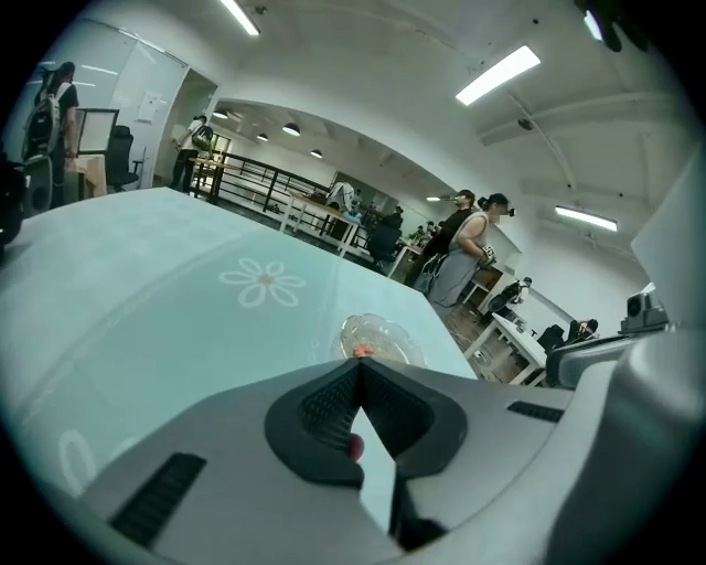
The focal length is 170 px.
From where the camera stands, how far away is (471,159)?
239.9cm

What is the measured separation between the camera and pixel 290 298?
289mm

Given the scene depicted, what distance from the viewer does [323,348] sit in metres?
0.23

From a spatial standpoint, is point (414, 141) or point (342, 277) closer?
point (342, 277)

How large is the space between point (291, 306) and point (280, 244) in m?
0.25

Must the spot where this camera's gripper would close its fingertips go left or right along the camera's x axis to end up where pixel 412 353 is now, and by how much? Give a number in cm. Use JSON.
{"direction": "right", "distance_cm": 9.6}

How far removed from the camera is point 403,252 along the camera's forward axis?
2.82m

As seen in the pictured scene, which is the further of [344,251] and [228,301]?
[344,251]

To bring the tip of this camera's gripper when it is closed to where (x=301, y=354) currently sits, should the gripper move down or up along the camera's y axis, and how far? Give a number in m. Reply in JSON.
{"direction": "down", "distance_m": 0.044}

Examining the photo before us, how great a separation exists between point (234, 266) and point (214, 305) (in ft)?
0.36

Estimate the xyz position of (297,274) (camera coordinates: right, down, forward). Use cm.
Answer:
(-13.1, -1.8, 36.6)

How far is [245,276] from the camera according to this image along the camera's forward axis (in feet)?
0.90

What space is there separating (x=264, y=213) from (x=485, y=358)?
437.6 cm

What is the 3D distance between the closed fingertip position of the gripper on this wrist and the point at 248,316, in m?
0.19

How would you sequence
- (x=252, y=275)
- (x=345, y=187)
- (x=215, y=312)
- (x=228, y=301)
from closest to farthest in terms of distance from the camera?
(x=215, y=312), (x=228, y=301), (x=252, y=275), (x=345, y=187)

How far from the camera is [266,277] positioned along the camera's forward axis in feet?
0.99

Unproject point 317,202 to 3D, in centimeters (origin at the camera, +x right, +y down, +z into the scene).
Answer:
(-48.5, -101.7, 199.0)

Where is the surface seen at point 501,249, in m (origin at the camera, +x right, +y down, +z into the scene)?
(3.934, -0.864, 3.619)

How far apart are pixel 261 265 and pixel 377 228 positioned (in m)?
2.67

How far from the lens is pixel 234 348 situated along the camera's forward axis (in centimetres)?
16.5

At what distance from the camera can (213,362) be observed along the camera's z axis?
13.8 centimetres

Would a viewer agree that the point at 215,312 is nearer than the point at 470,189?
Yes

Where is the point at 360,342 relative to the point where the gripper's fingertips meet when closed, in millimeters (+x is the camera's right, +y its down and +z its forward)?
(0, 46, 154)

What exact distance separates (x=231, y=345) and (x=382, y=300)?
0.36m

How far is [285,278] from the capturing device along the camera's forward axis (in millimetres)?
329

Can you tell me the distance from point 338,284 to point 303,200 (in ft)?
6.05

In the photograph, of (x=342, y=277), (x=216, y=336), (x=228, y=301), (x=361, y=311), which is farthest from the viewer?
(x=342, y=277)
